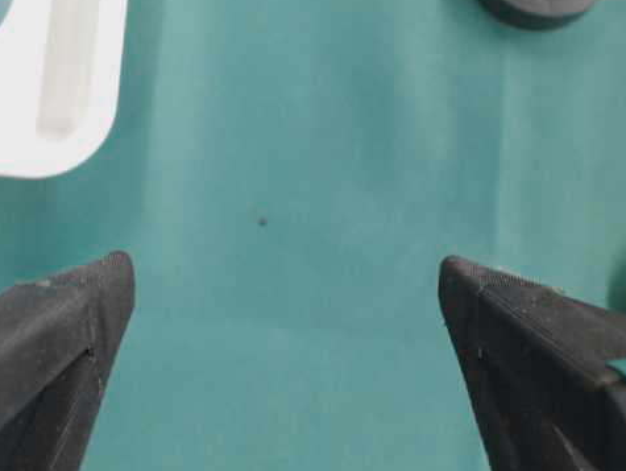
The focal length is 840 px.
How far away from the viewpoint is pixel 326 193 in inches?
14.84

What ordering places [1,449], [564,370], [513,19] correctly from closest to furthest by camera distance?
1. [564,370]
2. [1,449]
3. [513,19]

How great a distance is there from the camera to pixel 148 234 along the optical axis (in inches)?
14.48

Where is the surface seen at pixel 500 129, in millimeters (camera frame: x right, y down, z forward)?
(85, -48, 387)

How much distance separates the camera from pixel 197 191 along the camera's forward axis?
1.221 feet

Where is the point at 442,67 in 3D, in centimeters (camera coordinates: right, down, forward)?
(5.9, -7.7, 38.9)

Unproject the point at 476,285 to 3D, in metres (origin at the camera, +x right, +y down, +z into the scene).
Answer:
(0.027, 0.008, 0.142)

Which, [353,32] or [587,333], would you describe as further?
[353,32]

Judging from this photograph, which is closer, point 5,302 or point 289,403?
point 5,302

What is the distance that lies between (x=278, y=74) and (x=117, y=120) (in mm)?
76

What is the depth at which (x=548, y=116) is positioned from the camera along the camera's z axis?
0.39m

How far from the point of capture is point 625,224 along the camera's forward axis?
15.19 inches

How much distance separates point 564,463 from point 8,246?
291 millimetres

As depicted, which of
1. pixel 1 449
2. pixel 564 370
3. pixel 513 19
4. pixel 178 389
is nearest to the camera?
pixel 564 370

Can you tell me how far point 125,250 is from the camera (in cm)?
36.6

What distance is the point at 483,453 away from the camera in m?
0.37

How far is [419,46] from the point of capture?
15.33 inches

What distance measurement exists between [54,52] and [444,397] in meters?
0.23

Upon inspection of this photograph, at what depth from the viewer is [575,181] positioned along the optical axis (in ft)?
1.27

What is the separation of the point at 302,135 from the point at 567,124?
0.400ft

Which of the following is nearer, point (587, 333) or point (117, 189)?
point (587, 333)

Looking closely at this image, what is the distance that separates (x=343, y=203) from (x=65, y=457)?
0.26m

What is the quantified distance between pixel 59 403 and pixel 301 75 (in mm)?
270
